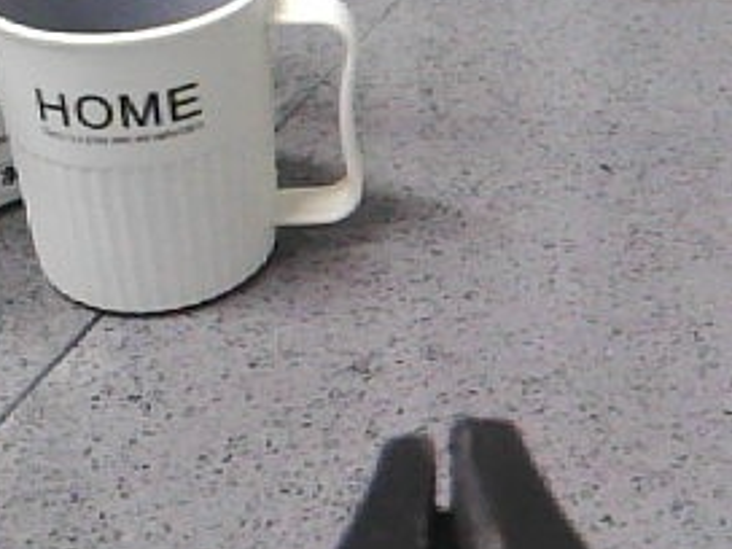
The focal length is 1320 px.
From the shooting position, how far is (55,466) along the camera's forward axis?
35.7 centimetres

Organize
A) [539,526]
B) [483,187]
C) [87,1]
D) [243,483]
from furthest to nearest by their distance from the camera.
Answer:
[483,187] > [87,1] > [243,483] > [539,526]

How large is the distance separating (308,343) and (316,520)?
0.068 m

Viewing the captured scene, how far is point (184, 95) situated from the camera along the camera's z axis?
36.1cm

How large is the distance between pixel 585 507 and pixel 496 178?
15.2cm

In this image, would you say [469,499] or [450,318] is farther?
[450,318]

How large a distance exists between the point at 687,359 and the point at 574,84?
164 mm

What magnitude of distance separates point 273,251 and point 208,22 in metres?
0.097

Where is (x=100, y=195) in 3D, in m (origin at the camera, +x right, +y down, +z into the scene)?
(-0.074, -0.023, 0.376)

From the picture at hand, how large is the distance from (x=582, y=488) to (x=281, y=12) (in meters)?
0.157

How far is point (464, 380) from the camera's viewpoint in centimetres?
37.7

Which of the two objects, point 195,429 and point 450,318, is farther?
point 450,318

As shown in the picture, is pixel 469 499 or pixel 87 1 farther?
pixel 87 1

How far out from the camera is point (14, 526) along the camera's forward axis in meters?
0.342

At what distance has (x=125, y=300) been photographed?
1.310 ft

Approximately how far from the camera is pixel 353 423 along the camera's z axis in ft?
1.199

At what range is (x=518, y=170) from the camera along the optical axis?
0.464m

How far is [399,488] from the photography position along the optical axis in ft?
0.337

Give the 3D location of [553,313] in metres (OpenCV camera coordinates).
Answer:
(0.057, 0.012, 0.400)

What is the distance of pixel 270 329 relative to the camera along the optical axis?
39.8 centimetres

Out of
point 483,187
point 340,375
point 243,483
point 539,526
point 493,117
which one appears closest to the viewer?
point 539,526

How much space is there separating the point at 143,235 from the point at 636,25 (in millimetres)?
261

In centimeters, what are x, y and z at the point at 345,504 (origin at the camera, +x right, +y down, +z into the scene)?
(-0.5, 5.8, 34.3)
